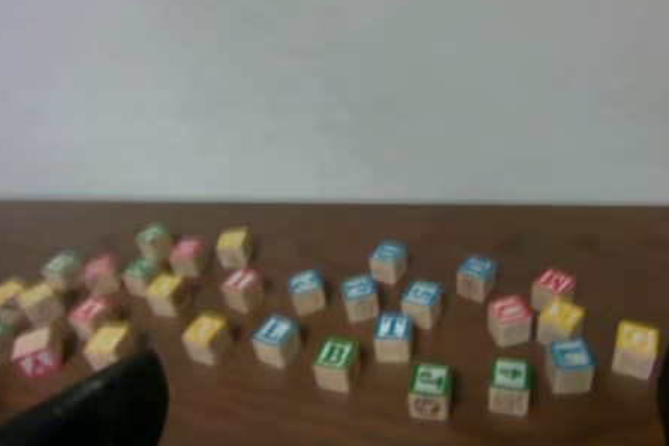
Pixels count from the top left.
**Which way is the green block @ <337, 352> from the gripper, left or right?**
Left.

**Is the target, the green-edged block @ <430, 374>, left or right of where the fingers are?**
Right.

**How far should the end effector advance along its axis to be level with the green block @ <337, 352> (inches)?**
10.1 inches.

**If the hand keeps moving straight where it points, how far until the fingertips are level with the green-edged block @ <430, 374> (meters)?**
0.227 meters.

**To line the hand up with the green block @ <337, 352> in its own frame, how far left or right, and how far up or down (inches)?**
2.3 inches left; 8.3 inches down.

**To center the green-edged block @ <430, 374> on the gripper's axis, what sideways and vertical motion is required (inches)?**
0.8 inches right; 8.1 inches down.

